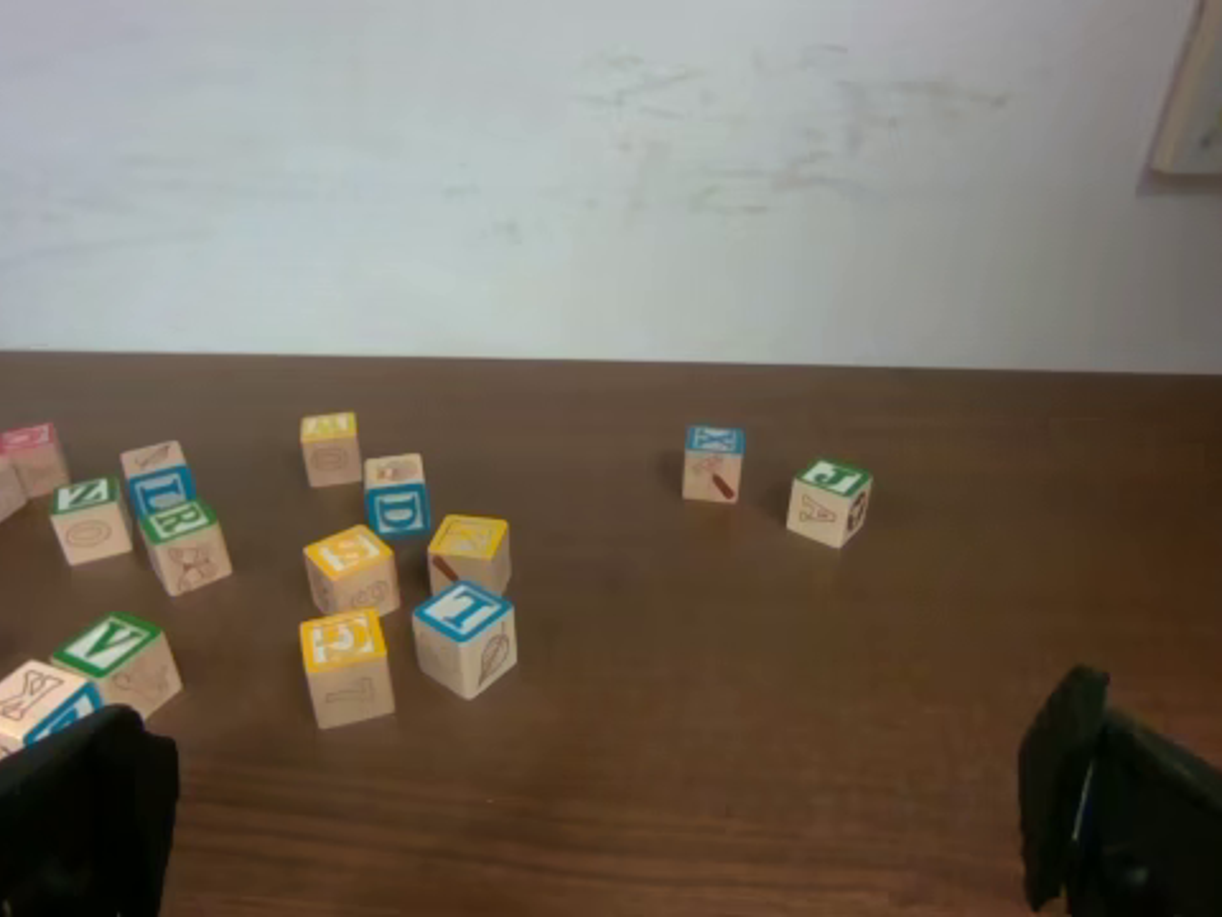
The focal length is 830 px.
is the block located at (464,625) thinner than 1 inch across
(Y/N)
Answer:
N
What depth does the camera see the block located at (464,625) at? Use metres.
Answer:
0.325 metres
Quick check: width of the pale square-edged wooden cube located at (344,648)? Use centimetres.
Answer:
3.0 centimetres
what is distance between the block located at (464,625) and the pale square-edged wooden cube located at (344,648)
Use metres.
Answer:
0.046 metres
